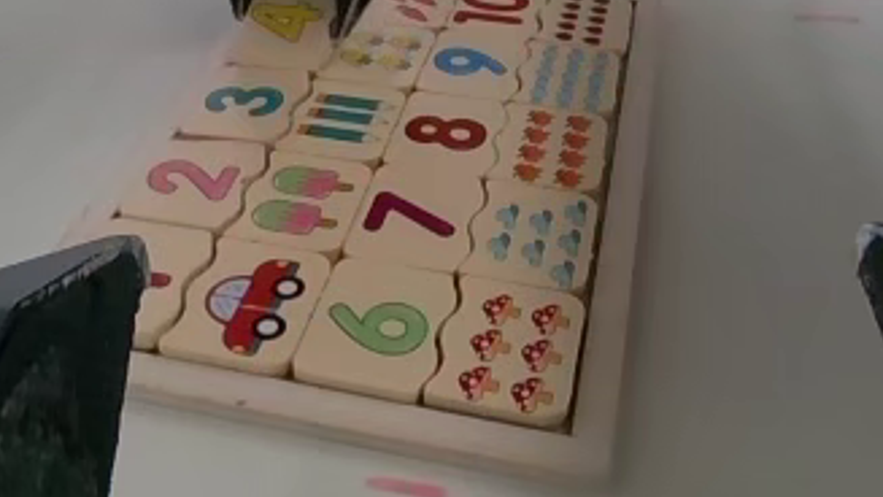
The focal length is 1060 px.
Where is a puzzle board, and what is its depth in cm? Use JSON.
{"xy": [384, 217], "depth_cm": 24.7}
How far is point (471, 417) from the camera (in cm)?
20.4
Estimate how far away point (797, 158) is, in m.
0.280
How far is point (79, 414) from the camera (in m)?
0.082
